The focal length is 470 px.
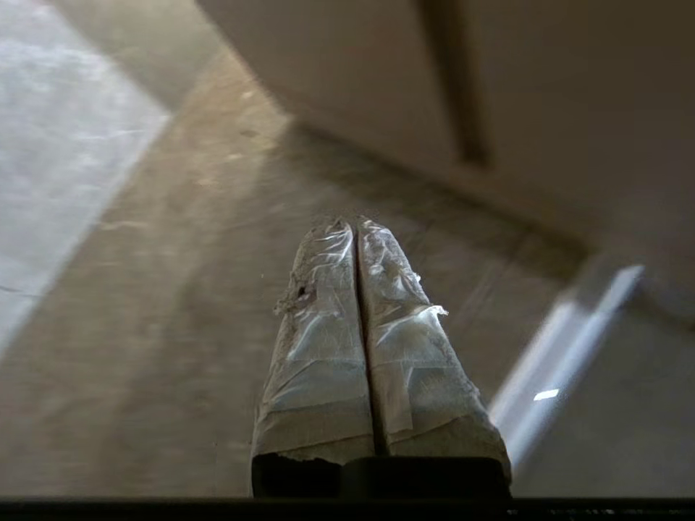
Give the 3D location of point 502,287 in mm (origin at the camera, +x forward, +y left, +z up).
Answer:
(441, -143, -25)

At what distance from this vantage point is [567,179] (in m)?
0.34

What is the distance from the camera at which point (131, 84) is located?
652 millimetres

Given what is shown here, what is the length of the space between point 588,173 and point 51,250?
69.5 centimetres

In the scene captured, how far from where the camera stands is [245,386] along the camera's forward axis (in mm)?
495

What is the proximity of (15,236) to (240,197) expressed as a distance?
12.82 inches

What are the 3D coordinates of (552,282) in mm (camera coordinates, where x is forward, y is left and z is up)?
(440, -187, -20)

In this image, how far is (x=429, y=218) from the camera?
0.49 meters

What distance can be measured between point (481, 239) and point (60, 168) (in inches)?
22.27

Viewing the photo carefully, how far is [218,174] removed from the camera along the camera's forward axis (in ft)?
2.10

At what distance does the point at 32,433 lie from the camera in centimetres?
59.6

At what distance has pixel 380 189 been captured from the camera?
52.8cm

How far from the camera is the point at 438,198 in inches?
19.54

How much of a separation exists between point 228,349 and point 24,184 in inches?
14.59

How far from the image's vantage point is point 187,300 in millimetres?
574

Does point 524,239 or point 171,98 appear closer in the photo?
point 524,239

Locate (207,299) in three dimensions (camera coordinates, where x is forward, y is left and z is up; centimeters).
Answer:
(56.0, 17.2, -4.8)

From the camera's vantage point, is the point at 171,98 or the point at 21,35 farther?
the point at 171,98

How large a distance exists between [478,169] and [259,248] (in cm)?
27.2

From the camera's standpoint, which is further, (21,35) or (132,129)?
(132,129)

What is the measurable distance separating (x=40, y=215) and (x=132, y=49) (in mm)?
269
